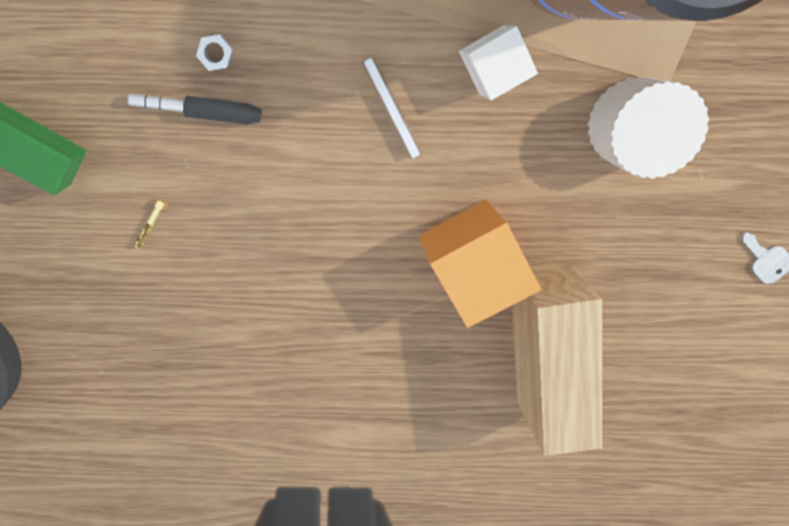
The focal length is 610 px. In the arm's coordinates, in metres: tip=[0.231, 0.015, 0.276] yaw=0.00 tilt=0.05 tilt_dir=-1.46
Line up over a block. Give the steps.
Block: pixel (498, 62)
Spot straight below the gripper: (325, 141)
Offset right in the image: about 0.084 m
Offset up in the image: about 0.044 m
Image right, in the arm's axes = (cos(yaw), sin(yaw)) = (cos(0.00), sin(0.00)) = (1.000, 0.000)
Image up, in the arm's axes = (-sin(yaw), cos(yaw)) = (0.000, 1.000)
Move = offset right * image right + offset up * image up = 0.084 * (1.000, 0.000) + 0.044 * (0.000, 1.000) = (0.084, 0.044) m
Goal = tip + move = (0.231, 0.015) + (0.084, 0.044) = (0.315, 0.059) m
Length of the move = sqrt(0.084^2 + 0.044^2) = 0.095 m
Lined up to begin with (within 0.02 m)? 0.095 >= 0.02, so no
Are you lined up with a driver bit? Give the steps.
Driver bit: pixel (391, 107)
Spot straight below the gripper: (325, 141)
Offset right in the image: about 0.035 m
Offset up in the image: about 0.019 m
Image right, in the arm's axes = (cos(yaw), sin(yaw)) = (cos(0.00), sin(0.00)) = (1.000, 0.000)
Image up, in the arm's axes = (-sin(yaw), cos(yaw)) = (0.000, 1.000)
Move = offset right * image right + offset up * image up = 0.035 * (1.000, 0.000) + 0.019 * (0.000, 1.000) = (0.035, 0.019) m
Goal = tip + move = (0.231, 0.015) + (0.035, 0.019) = (0.266, 0.034) m
Length of the move = sqrt(0.035^2 + 0.019^2) = 0.040 m
Lined up (within 0.02 m)? 0.040 >= 0.02, so no
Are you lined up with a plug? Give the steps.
Plug: pixel (202, 108)
Spot straight below the gripper: (325, 141)
Offset right in the image: about -0.064 m
Offset up in the image: about 0.018 m
Image right, in the arm's axes = (cos(yaw), sin(yaw)) = (cos(0.00), sin(0.00)) = (1.000, 0.000)
Image up, in the arm's axes = (-sin(yaw), cos(yaw)) = (0.000, 1.000)
Move = offset right * image right + offset up * image up = -0.064 * (1.000, 0.000) + 0.018 * (0.000, 1.000) = (-0.064, 0.018) m
Goal = tip + move = (0.231, 0.015) + (-0.064, 0.018) = (0.167, 0.033) m
Length of the move = sqrt((-0.064)^2 + 0.018^2) = 0.066 m
Lined up (within 0.02 m)? 0.066 >= 0.02, so no
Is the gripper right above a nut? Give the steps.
Nut: pixel (204, 56)
Spot straight below the gripper: (325, 141)
Offset right in the image: about -0.062 m
Offset up in the image: about 0.044 m
Image right, in the arm's axes = (cos(yaw), sin(yaw)) = (cos(0.00), sin(0.00)) = (1.000, 0.000)
Image up, in the arm's axes = (-sin(yaw), cos(yaw)) = (0.000, 1.000)
Move = offset right * image right + offset up * image up = -0.062 * (1.000, 0.000) + 0.044 * (0.000, 1.000) = (-0.062, 0.044) m
Goal = tip + move = (0.231, 0.015) + (-0.062, 0.044) = (0.169, 0.059) m
Length of the move = sqrt((-0.062)^2 + 0.044^2) = 0.076 m
Lined up (within 0.02 m)? 0.076 >= 0.02, so no
